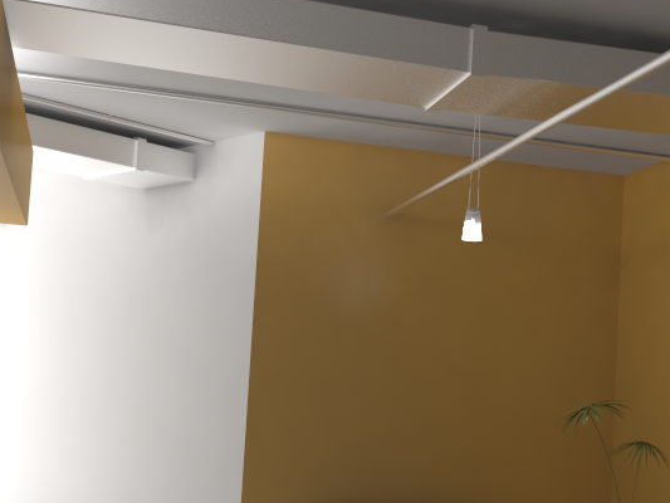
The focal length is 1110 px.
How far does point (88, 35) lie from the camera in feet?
24.0

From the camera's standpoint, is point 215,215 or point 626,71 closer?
point 626,71

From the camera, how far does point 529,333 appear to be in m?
11.9

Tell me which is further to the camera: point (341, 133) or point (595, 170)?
point (595, 170)

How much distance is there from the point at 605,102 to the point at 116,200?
7.15 meters

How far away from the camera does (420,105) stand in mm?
8227

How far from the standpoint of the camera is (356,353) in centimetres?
1144

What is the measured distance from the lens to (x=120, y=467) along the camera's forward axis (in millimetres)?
12670

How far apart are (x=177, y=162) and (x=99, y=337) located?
8.23 ft

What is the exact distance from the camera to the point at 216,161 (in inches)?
474

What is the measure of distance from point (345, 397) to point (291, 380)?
587mm

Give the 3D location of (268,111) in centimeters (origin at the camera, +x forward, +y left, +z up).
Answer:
(1069, 62, 131)

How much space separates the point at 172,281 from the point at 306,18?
18.9ft

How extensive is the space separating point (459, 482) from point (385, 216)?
9.47ft

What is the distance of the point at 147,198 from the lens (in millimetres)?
12949

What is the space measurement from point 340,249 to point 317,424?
1.80 m

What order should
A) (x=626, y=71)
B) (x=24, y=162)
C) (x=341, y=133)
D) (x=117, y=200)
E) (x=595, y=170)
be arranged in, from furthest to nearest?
(x=117, y=200) → (x=595, y=170) → (x=341, y=133) → (x=24, y=162) → (x=626, y=71)

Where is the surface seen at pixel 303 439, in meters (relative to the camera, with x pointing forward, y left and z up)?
(11.22, 0.32, -1.90)

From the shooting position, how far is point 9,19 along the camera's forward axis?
7136 millimetres

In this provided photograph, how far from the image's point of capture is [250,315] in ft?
37.0

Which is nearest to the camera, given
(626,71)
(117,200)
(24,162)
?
(626,71)

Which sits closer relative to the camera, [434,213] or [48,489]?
[434,213]

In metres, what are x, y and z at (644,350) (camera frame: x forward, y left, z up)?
(11.47, -3.25, -1.03)
